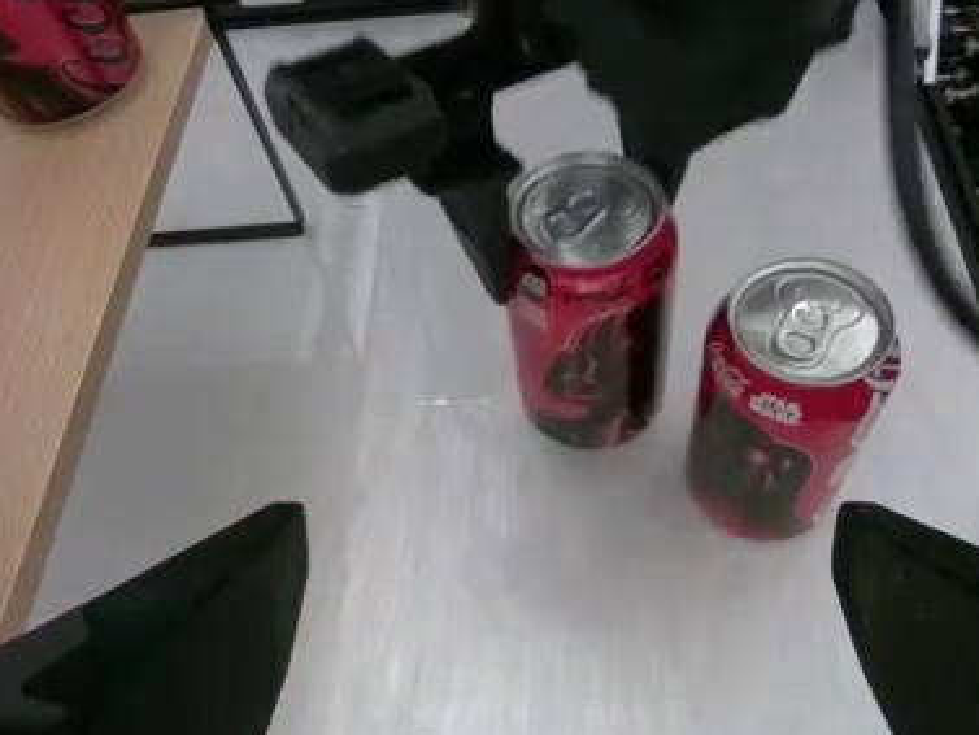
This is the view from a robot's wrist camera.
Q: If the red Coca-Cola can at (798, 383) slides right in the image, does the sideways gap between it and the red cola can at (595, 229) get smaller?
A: no
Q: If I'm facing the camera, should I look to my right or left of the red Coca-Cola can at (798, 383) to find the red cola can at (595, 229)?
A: right
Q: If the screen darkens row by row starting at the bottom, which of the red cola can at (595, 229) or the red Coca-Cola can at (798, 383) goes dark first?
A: the red Coca-Cola can
